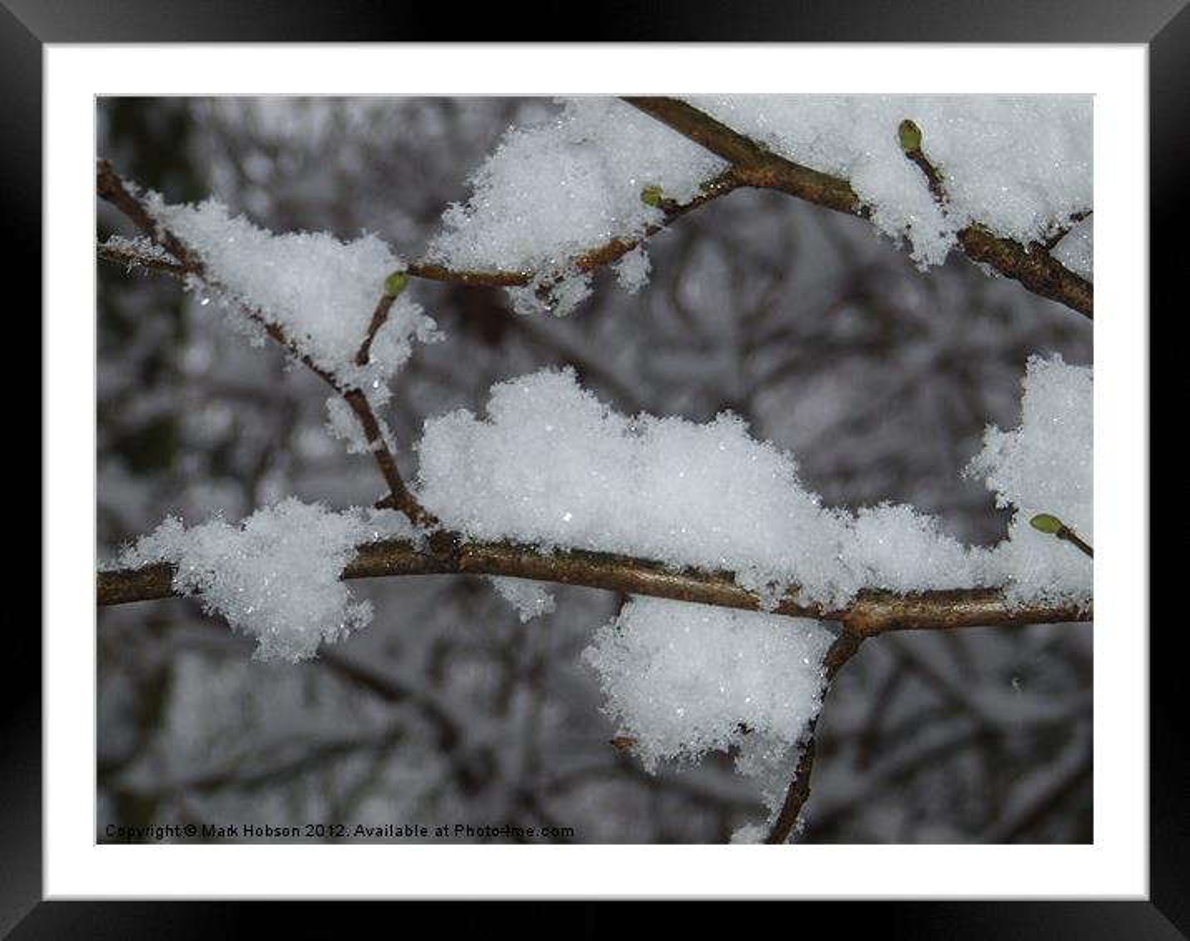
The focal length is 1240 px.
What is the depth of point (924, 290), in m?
0.39
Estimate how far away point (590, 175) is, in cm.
29.6
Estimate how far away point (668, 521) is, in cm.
28.6
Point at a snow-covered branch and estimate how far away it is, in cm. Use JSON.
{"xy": [645, 582], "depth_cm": 27.6}
